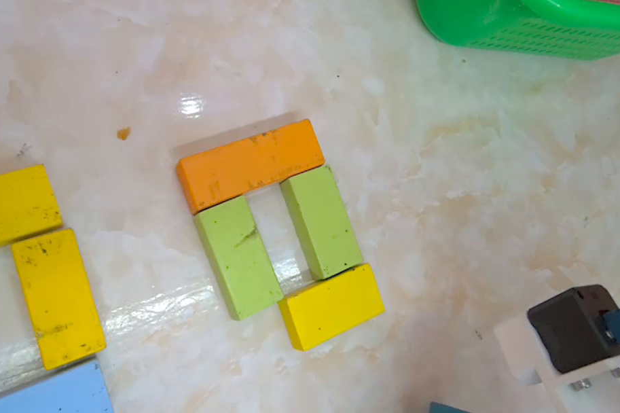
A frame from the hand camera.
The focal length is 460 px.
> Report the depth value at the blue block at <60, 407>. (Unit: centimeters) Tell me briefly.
The blue block at <60, 407> appears at a camera distance of 21.4 centimeters.
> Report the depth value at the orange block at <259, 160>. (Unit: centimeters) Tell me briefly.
The orange block at <259, 160> appears at a camera distance of 26.5 centimeters.
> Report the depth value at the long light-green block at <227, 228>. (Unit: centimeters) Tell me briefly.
The long light-green block at <227, 228> appears at a camera distance of 25.3 centimeters.
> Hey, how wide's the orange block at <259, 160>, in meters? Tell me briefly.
To fit around the orange block at <259, 160>, the fingers should spread 0.027 meters.
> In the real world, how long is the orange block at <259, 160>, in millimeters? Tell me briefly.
The estimated length of the orange block at <259, 160> is 86 millimeters.
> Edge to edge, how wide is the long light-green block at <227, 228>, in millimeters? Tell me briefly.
To fit around the long light-green block at <227, 228>, the fingers should spread 31 millimeters.
